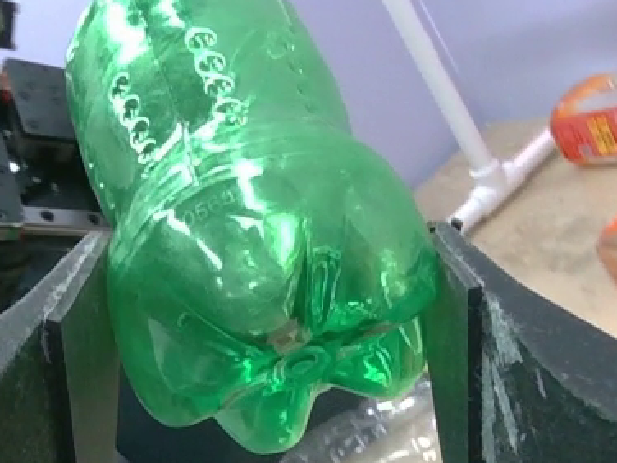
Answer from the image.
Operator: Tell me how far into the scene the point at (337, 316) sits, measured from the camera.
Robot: The point at (337, 316) sits about 11.9 cm away.
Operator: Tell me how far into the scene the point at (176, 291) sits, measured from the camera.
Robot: The point at (176, 291) sits about 12.2 cm away.
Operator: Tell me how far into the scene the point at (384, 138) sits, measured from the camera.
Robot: The point at (384, 138) sits about 100.6 cm away.
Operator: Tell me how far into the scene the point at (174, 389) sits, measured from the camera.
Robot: The point at (174, 389) sits about 12.7 cm away.
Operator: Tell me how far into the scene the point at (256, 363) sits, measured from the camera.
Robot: The point at (256, 363) sits about 12.3 cm away.
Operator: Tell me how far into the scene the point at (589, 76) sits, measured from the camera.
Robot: The point at (589, 76) sits about 78.7 cm away.
